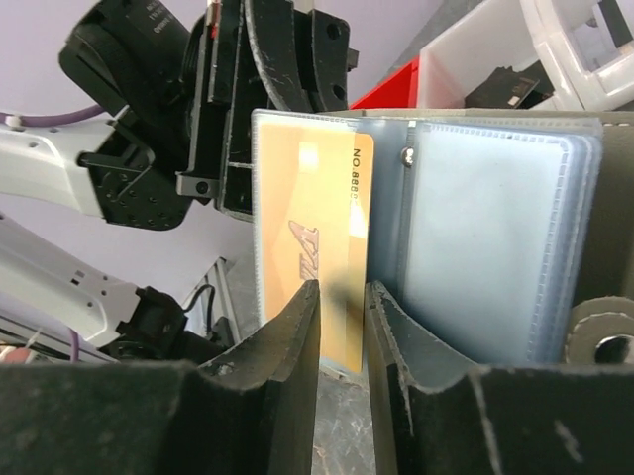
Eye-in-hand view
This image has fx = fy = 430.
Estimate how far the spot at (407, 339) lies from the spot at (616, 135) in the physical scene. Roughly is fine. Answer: 0.07 meters.
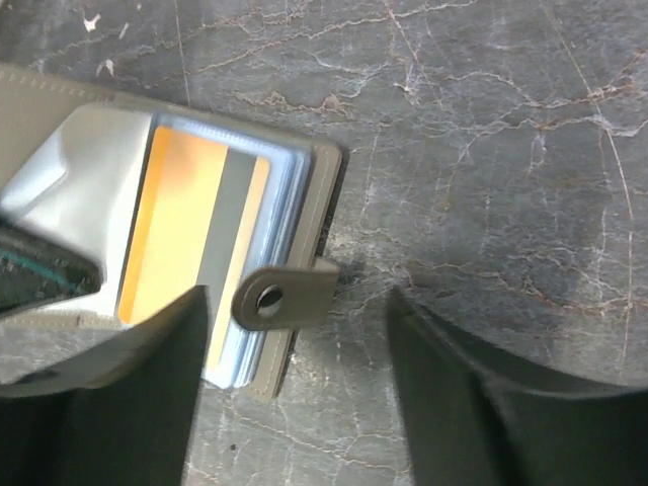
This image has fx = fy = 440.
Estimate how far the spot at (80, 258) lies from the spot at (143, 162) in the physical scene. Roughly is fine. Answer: 0.05 meters.
